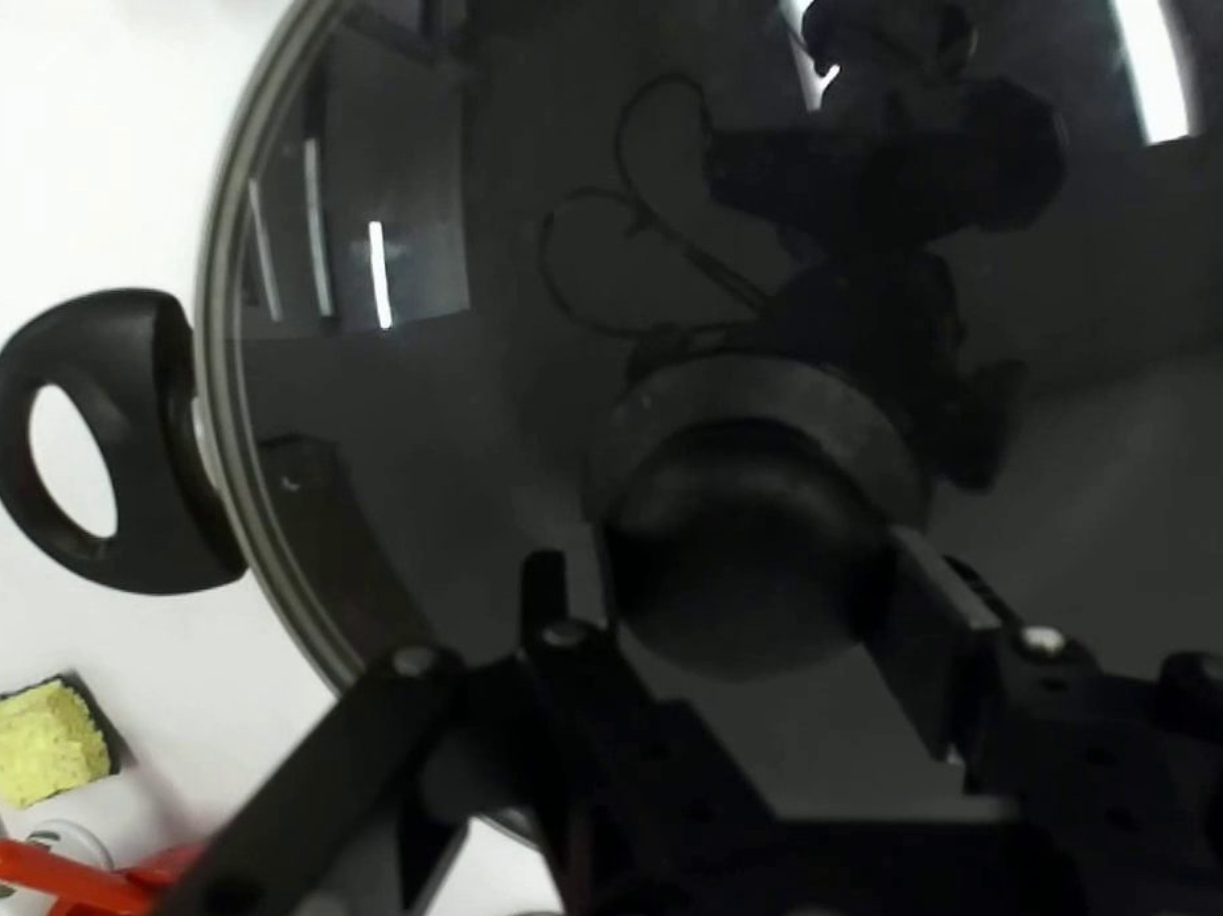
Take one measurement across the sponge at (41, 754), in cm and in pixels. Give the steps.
Physical size ≈ 5.0 cm
Endpoints: (16, 691), (56, 793)
Size in pixels = √((56 - 16)² + (793 - 691)²) = 110 px
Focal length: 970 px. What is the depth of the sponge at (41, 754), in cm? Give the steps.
Distance from the camera = focal length · physical size / size in pixels = 970 · 5.0 / 110 = 44.1 cm
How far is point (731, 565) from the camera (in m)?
0.16
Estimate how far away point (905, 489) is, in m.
0.17
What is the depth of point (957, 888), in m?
0.09
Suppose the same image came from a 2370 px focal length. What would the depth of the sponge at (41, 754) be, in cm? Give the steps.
Distance from the camera = focal length · physical size / size in pixels = 2370 · 5.0 / 110 = 107.7 cm
